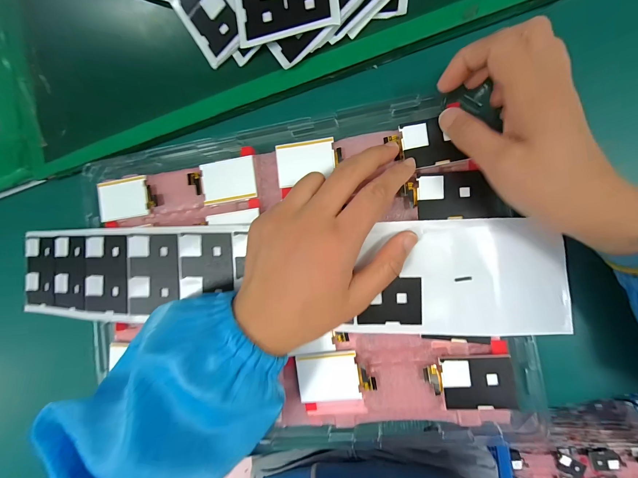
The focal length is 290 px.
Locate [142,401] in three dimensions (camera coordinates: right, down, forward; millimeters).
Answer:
(-101, 93, 167)

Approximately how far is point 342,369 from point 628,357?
203mm

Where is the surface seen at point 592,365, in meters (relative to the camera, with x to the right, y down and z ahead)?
(0.199, 0.092, 0.211)

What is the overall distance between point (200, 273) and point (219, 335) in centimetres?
8.1

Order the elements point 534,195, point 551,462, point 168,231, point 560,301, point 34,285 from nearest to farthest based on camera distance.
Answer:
point 534,195 → point 560,301 → point 168,231 → point 34,285 → point 551,462

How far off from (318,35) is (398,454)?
0.49m

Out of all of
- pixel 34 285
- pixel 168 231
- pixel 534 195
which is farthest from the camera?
pixel 34 285

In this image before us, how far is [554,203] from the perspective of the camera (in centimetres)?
16.8

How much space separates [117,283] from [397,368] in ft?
0.81

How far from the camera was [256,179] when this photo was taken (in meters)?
0.24

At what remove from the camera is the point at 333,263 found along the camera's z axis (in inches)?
6.97

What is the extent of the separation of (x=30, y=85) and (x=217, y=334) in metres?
0.31

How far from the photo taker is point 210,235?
0.24m

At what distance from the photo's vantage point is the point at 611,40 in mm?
484

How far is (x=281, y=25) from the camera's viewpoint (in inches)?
8.93

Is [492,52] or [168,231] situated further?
[168,231]

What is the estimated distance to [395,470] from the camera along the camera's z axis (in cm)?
37.3

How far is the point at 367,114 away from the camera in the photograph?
0.24 meters

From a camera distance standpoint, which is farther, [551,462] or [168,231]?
[551,462]

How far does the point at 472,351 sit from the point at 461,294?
4.4 cm

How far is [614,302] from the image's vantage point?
20.8 cm

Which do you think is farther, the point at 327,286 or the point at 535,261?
the point at 535,261

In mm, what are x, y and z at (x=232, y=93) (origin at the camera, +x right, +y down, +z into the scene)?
(-74, -126, 249)
